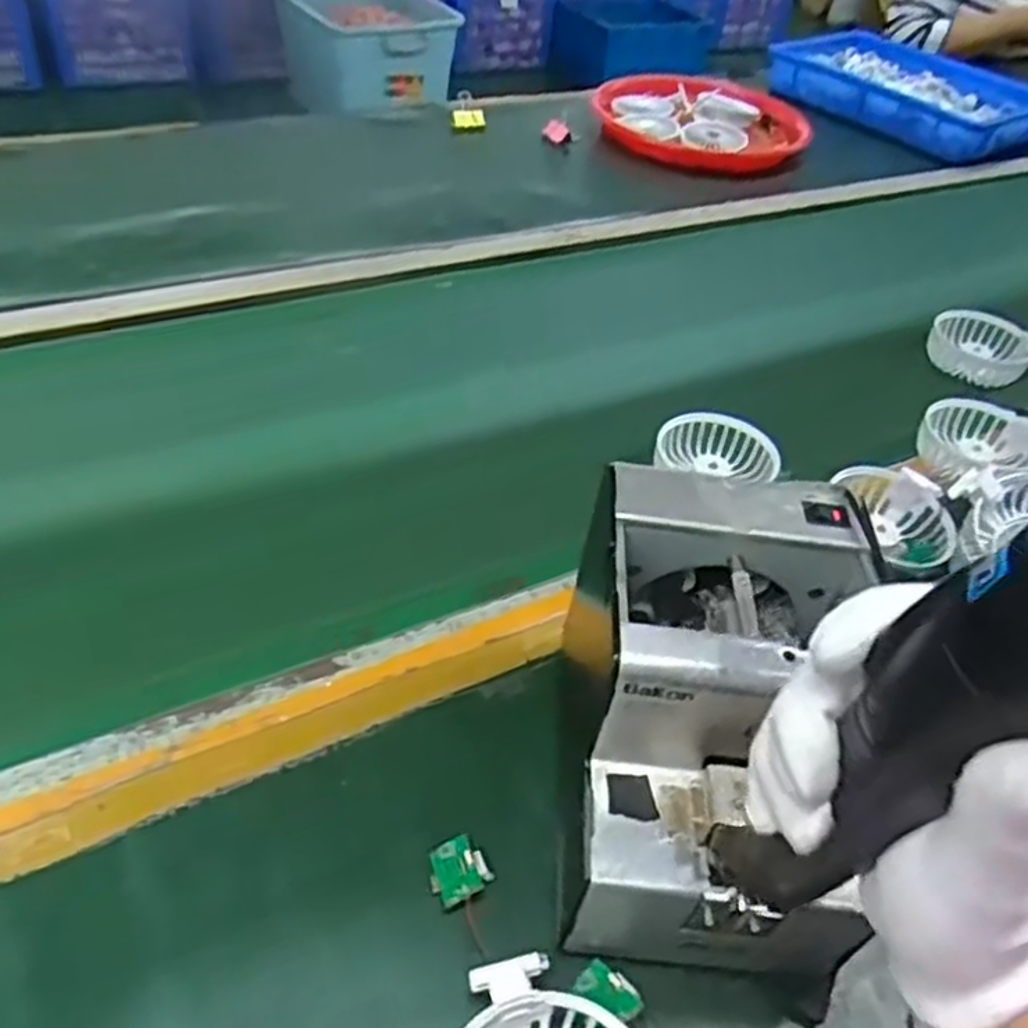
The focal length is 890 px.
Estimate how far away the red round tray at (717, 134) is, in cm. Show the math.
Opposite edges: (592, 109), (814, 134)
Real size ≈ 28.1 cm
Size in pixels = √((814 - 592)² + (134 - 109)²) = 223 px
Distance from the camera = focal length × real size / size in pixels = 890 × 28.1 / 223 = 112.1 cm
